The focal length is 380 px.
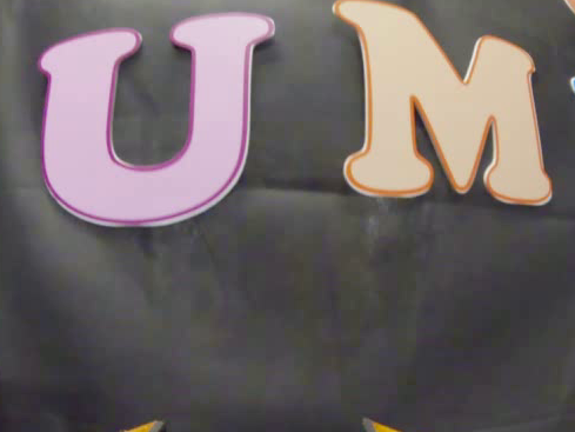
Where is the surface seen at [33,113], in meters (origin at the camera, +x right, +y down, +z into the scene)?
(-0.321, -0.169, 0.405)

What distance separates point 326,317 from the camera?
0.415 m

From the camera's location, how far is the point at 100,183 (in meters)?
0.407

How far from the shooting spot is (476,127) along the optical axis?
0.443 m

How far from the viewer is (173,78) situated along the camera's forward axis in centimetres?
42.4

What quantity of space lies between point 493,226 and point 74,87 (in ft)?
1.844

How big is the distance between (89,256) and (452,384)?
19.03 inches

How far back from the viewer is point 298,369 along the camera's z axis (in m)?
0.406

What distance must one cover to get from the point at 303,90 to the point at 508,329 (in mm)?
430

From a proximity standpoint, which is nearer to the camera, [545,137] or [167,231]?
[167,231]

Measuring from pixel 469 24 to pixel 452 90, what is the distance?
0.166m

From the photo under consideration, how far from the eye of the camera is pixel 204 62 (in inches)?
16.65

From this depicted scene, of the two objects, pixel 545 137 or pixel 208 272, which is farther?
pixel 545 137

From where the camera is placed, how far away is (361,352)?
0.414 m

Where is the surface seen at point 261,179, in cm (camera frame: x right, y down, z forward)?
(-2.8, -4.6, 42.1)

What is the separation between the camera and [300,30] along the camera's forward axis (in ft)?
1.437

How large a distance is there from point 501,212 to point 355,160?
0.680ft

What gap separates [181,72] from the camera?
1.394 feet

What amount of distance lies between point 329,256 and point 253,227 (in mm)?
91

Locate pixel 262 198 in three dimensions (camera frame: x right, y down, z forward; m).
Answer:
(-0.027, -0.023, 0.420)

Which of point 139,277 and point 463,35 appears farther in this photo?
point 463,35
